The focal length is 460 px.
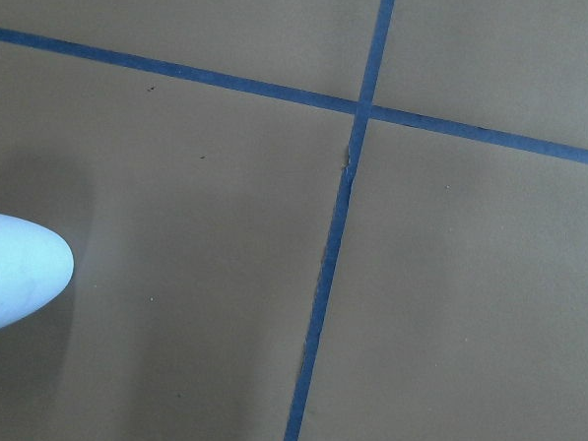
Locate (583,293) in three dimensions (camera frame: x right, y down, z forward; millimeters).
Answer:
(213, 54, 331)

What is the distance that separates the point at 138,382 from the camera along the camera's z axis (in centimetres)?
34.2

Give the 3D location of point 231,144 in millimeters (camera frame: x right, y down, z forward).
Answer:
(-47, -57, 343)

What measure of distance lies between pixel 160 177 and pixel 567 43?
0.322 metres

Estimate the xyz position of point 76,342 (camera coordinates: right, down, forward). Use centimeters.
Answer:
(-16.3, 9.1, 34.4)

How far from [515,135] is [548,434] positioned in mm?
221

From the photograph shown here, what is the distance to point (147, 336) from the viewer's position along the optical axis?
34.2 centimetres

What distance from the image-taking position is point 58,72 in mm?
348

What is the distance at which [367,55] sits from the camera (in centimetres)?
34.0

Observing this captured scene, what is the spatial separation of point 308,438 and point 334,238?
148 millimetres

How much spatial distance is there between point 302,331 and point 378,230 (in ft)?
0.306

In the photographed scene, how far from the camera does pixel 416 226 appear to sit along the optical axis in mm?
336

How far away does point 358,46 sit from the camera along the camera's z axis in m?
0.341

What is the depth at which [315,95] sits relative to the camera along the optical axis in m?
0.341

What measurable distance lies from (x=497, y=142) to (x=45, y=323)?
0.364 meters

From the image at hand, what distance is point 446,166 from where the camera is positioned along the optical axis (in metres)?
0.336

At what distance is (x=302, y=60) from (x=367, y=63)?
0.161ft

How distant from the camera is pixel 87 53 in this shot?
348 mm
